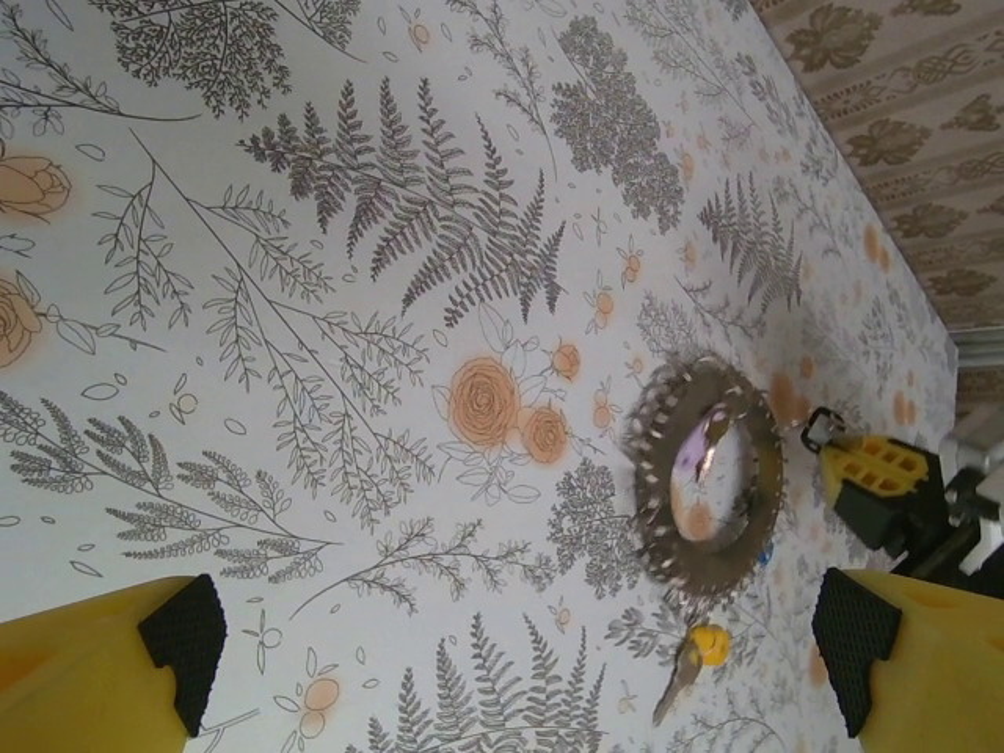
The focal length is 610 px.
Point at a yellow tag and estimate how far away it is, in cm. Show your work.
Pixel: (709, 643)
Endpoints: (709, 625), (709, 665)
Size in pixels = 665 - 625 = 40 px
True size ≈ 2.6 cm
Distance from the camera = focal length × true size / size in pixels = 610 × 2.6 / 40 = 39.6 cm
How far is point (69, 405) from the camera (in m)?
0.173
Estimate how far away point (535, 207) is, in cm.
30.0
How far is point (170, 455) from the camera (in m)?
0.189
